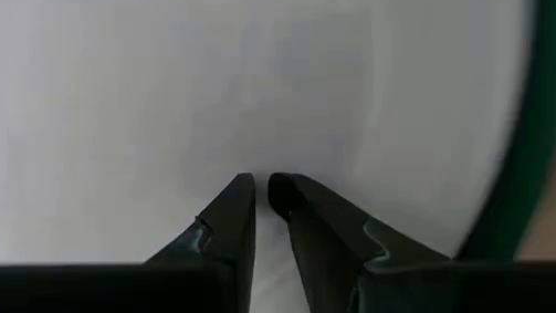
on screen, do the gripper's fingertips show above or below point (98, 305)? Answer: above
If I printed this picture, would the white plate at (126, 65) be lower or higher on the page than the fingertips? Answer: higher
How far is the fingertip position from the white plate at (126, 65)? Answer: 2.4 inches
